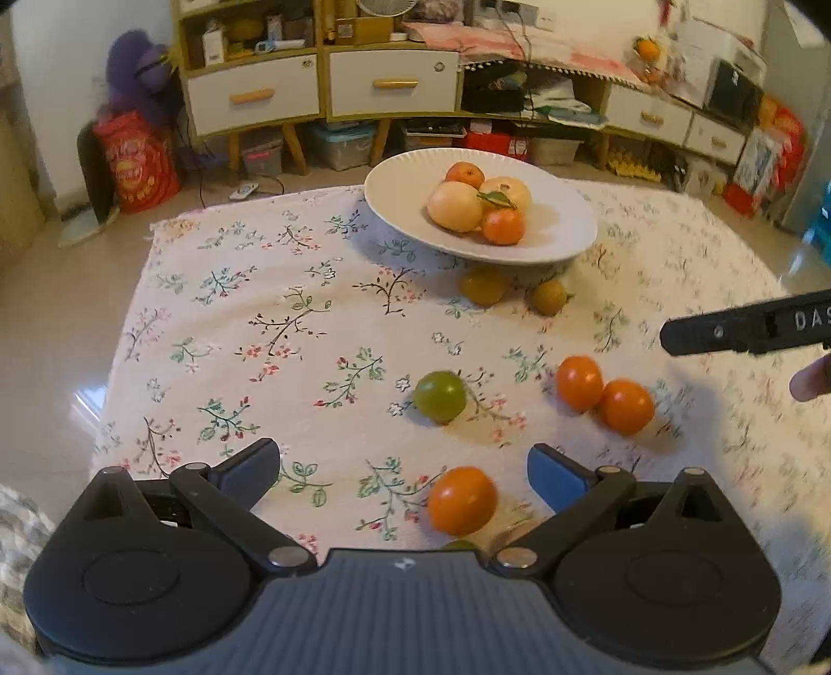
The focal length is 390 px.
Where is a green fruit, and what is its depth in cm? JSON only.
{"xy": [441, 396], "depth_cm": 21.0}
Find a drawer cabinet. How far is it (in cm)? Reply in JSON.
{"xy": [321, 83], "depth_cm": 84.0}
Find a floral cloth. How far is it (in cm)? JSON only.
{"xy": [290, 322], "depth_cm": 26.3}
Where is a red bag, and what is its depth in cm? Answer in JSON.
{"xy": [137, 166], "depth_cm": 87.6}
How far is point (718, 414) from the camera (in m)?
0.220
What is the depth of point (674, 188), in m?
1.233
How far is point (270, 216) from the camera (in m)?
0.351
